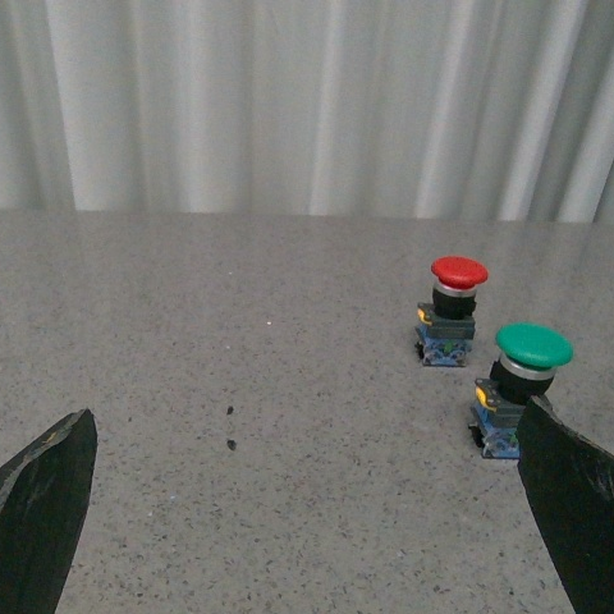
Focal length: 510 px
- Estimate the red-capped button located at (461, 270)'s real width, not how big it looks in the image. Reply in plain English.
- Somewhere near 1.4 inches.
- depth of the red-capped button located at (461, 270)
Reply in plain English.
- 13.9 inches.
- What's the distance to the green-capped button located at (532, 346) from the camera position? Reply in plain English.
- Around 10.7 inches.
